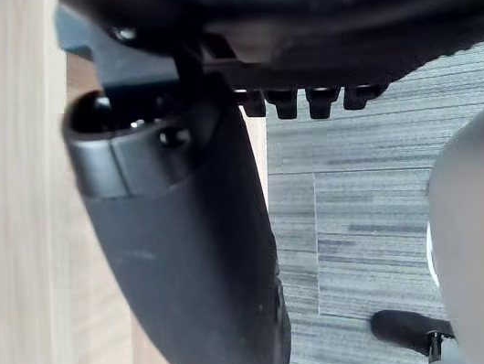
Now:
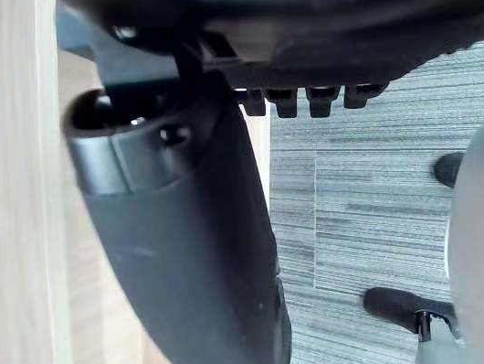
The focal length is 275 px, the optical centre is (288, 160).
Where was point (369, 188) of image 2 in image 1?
[370, 209]
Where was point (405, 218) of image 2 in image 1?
[407, 236]
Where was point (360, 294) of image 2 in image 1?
[367, 319]
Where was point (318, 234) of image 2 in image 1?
[320, 258]
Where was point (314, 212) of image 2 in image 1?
[315, 235]
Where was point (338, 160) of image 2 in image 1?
[337, 182]
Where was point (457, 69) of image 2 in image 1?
[446, 92]
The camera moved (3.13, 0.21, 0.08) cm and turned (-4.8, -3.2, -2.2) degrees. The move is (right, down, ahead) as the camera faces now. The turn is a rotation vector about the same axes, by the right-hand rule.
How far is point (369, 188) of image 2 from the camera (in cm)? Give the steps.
Same point in image 1: (370, 209)
Lens distortion: small
Without the rotation = (370, 209) rotated by (4.8, 3.2, 2.2) degrees = (384, 190)
Shift in x = 384 - 369 = 15 px
Pixels from centre = 384 - 288 = 96 px
Depth = (focal length * move right - pixels from centre * move ahead) / shift = (275 * 3.13 - 96 * 0.08) / 15 = (860.75 - 7.68) / 15 = 853.07 / 15 = 56.9 cm
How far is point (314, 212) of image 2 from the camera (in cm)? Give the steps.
Same point in image 1: (315, 235)
Lens distortion: small
Without the rotation = (315, 235) rotated by (4.8, 3.2, 2.2) degrees = (328, 212)
Shift in x = 328 - 314 = 14 px
Pixels from centre = 328 - 288 = 40 px
Depth = (focal length * move right - pixels from centre * move ahead) / shift = (275 * 3.13 - 40 * 0.08) / 14 = (860.75 - 3.2) / 14 = 857.55 / 14 = 61.3 cm
